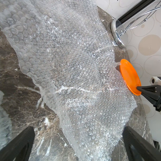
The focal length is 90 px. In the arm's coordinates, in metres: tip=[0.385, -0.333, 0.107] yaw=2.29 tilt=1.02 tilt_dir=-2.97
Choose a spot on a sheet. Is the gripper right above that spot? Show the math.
Sheet: pixel (69, 69)
Spot straight below the gripper: (44, 125)
Gap right in the image ≈ 0.044 m
Gap up in the image ≈ 0.114 m
Image right, in the arm's axes = (cos(yaw), sin(yaw)) = (cos(2.29), sin(2.29)) = (-0.659, 0.752)
Image up, in the arm's axes = (-sin(yaw), cos(yaw)) = (-0.752, -0.659)
Move = gap right * image right + gap up * image up = 0.044 * (-0.659, 0.752) + 0.114 * (-0.752, -0.659) = (-0.115, -0.042) m
Goal = tip + move = (0.385, -0.333) + (-0.115, -0.042) = (0.270, -0.375) m
Distance to move = sqrt((-0.115)^2 + (-0.042)^2) = 0.122 m
Lined up (within 0.02 m)? 0.122 >= 0.02, so no
